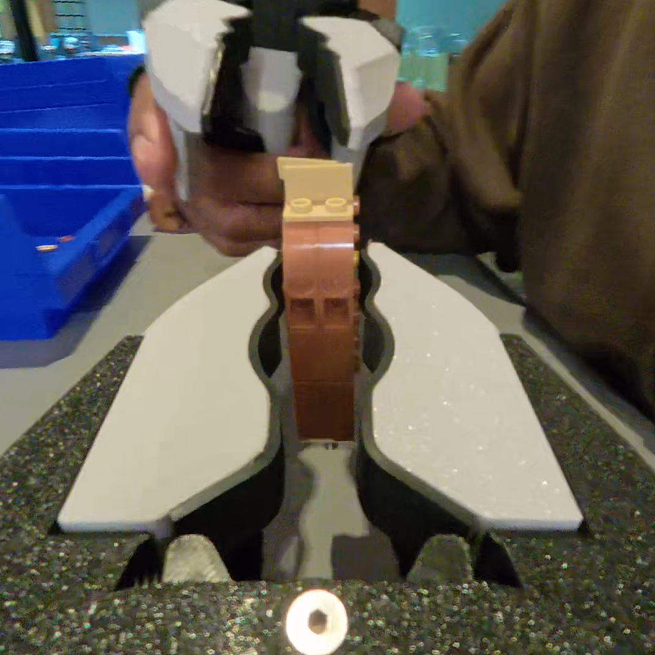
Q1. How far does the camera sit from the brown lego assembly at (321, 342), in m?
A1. ~0.117 m

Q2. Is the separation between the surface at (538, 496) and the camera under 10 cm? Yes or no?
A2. yes

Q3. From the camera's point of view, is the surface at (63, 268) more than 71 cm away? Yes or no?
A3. no

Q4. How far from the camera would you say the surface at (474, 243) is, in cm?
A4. ~41.9 cm

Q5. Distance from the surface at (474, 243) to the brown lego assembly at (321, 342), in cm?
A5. ~33.7 cm

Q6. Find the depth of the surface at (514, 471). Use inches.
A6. ~2.8 in

